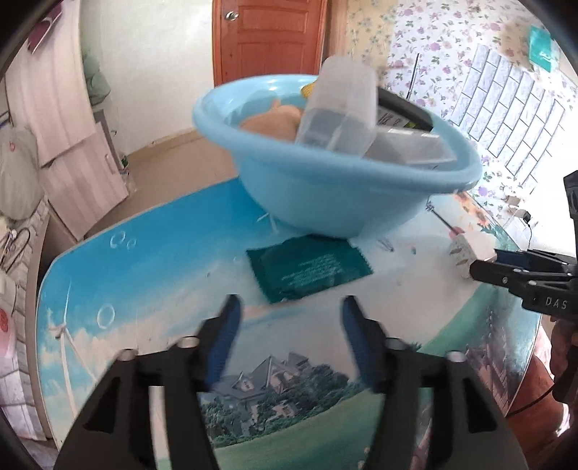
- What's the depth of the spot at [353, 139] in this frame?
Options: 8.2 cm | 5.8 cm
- 8.2 cm
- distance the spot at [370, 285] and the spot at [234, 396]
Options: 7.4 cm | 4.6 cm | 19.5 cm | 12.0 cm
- 12.0 cm
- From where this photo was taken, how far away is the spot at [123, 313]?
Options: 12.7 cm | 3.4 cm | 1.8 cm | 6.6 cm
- 12.7 cm
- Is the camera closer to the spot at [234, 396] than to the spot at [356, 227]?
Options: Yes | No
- Yes
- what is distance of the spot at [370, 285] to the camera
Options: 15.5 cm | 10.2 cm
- 15.5 cm
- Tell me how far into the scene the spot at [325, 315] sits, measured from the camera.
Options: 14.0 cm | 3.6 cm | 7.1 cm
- 14.0 cm
